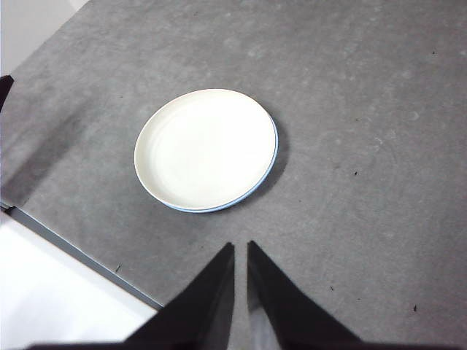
Taking depth into account, the desk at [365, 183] and the blue plate at [273, 156] are 0.12 meters apart.
The breadth of the blue plate at [273, 156] is about 0.20 meters.
In this image, the depth of the white plate at [206, 148] is roughly 0.49 meters.
